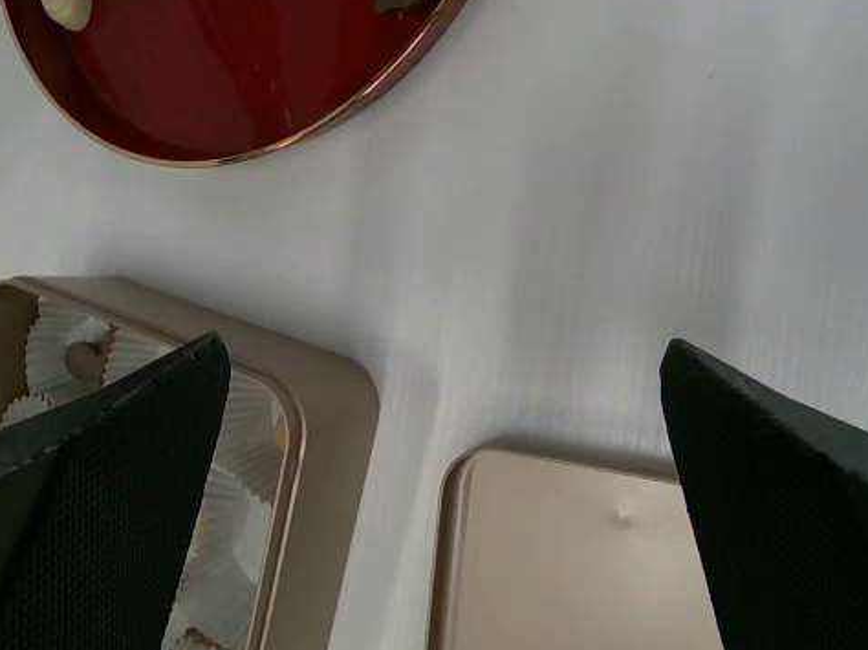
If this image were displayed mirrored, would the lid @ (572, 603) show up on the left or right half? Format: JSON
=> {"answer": "left"}
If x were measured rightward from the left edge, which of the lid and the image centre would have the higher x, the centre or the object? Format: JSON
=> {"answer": "the object"}
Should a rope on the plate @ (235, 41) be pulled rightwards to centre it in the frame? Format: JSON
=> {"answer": "yes"}
